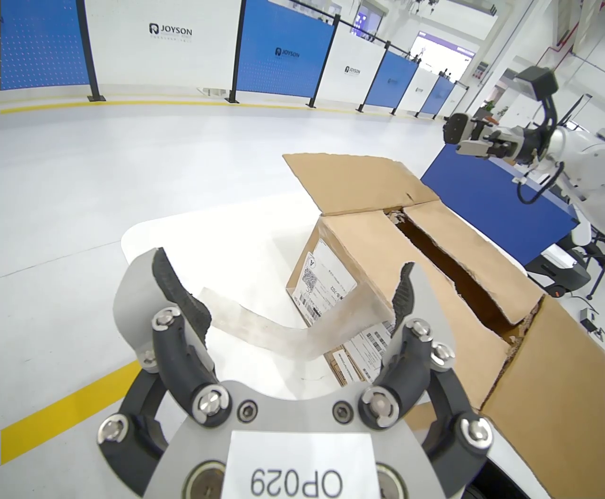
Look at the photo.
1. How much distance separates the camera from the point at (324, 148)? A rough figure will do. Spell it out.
two hundred fifty-two centimetres
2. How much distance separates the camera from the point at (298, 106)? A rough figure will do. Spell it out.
three hundred thirty centimetres
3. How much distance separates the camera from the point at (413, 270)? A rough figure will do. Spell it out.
eleven centimetres
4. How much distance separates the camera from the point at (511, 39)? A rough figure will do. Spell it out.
four hundred three centimetres
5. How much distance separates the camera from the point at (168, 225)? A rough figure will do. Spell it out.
forty centimetres
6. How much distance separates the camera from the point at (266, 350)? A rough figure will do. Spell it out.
thirty centimetres
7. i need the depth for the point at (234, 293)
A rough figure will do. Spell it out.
thirty-five centimetres
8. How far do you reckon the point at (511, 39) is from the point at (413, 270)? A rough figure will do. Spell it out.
seven hundred forty-five centimetres
